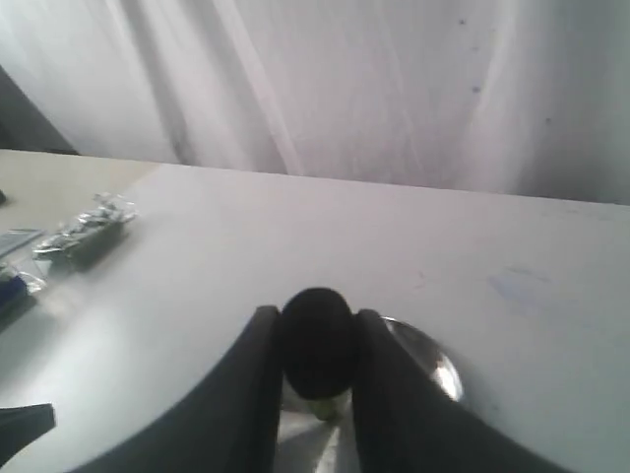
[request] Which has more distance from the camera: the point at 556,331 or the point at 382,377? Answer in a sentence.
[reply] Of the point at 382,377 and the point at 556,331, the camera is farther from the point at 556,331.
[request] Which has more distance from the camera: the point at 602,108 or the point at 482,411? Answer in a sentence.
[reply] Of the point at 482,411 and the point at 602,108, the camera is farther from the point at 602,108.
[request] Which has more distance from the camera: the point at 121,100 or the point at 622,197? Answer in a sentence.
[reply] Of the point at 622,197 and the point at 121,100, the camera is farther from the point at 121,100.
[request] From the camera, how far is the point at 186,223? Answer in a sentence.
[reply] The z-distance from the camera to the point at 186,223 is 1044 millimeters.
